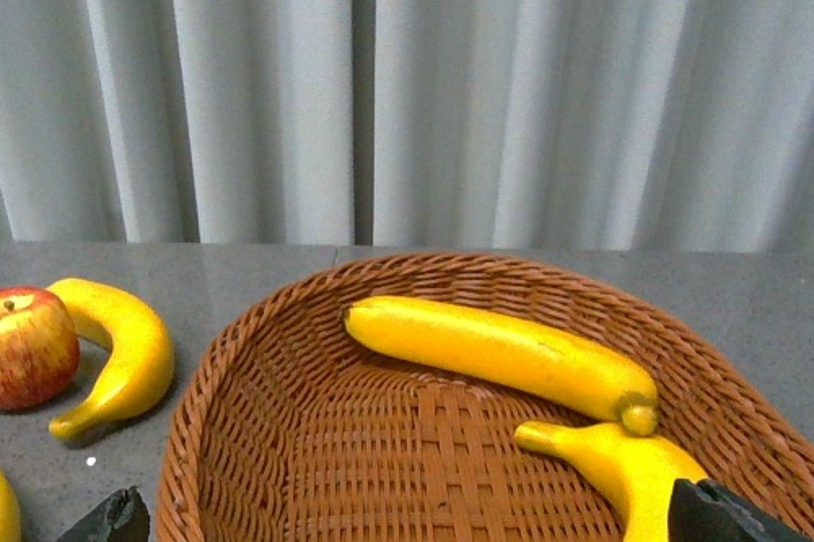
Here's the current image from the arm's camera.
Suppose the picture were reflected as in a mirror. Where would the gripper sit relative to the apple, left or right?
Left.
If you had to point to where the apple is, would you point left or right of centre?
Left.
